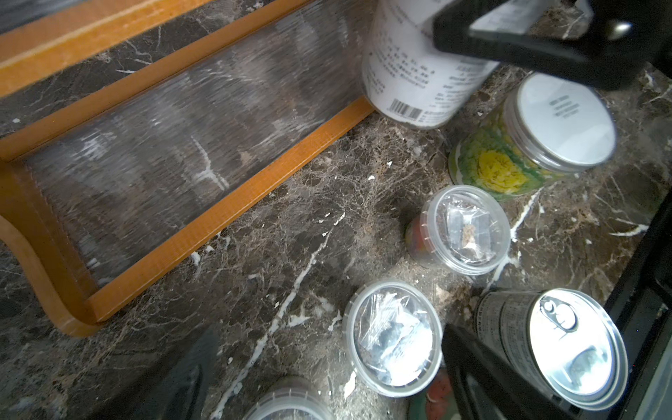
I need to point straight at the yellow-green jar at (547, 134). How much left/right, how much up/down? Roughly is fine. -> Move the gripper 168 millimeters right and 50 millimeters up.
How far sideways must you move the gripper to be aligned with the tin can at (551, 331)? Roughly is fine. -> Around 166 millimeters right.
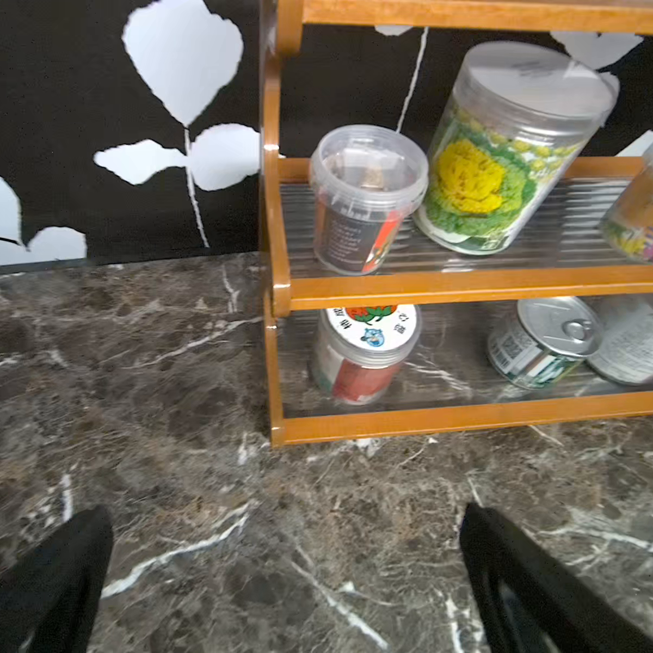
I need to point straight at the pale round lid at (533, 75). How much left/right, how much up/down? Roughly is fine. -> Move the gripper 140 millimeters right and 109 millimeters up.
